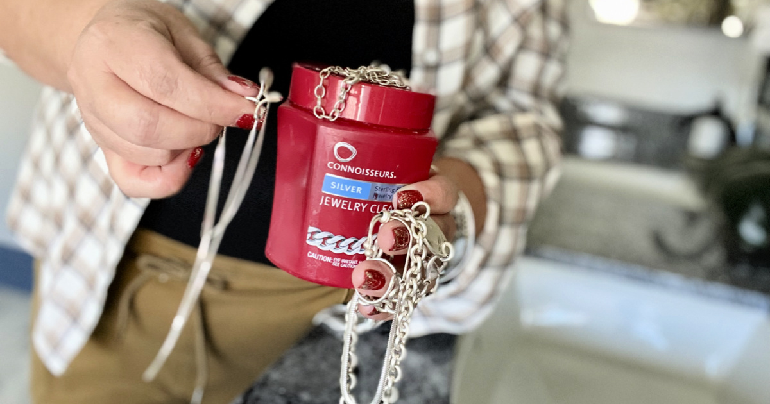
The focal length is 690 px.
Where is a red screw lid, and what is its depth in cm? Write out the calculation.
Position in the image: (362, 100)
Edge pixels: (292, 83), (432, 115)
Size in the image = √((432 − 292)² + (115 − 83)²) = 144 px
Actual size ≈ 6.4 cm
Distance = focal length × actual size / size in the image = 690 × 6.4 / 144 = 30.7 cm
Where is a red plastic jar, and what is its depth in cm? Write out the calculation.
Position in the image: (341, 170)
Edge pixels: (293, 274), (381, 86)
Size in the image = √((381 − 293)² + (274 − 86)²) = 208 px
Actual size ≈ 9.4 cm
Distance = focal length × actual size / size in the image = 690 × 9.4 / 208 = 31.2 cm
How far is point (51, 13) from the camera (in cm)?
36.7
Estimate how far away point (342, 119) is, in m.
0.30
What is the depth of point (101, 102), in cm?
29.8
